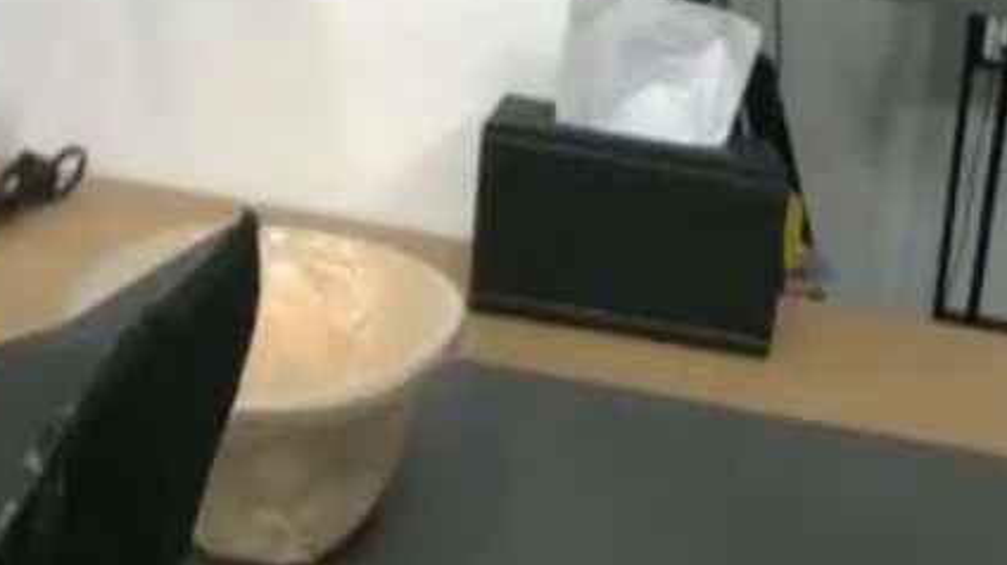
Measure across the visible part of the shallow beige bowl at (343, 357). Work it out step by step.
Physical span: about 14.9 cm
Endpoints: (298, 563), (369, 244)
Span in the image = sqrt((369 - 298)^2 + (563 - 244)^2) = 327 px
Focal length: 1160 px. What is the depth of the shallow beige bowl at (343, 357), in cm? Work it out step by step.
Depth = focal length * physical span / span in the image = 1160 * 14.9 / 327 = 52.9 cm
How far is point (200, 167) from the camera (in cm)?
89.3
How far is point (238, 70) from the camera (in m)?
0.881
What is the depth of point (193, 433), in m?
0.114
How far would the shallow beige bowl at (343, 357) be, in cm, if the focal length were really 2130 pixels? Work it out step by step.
Depth = focal length * physical span / span in the image = 2130 * 14.9 / 327 = 97.1 cm
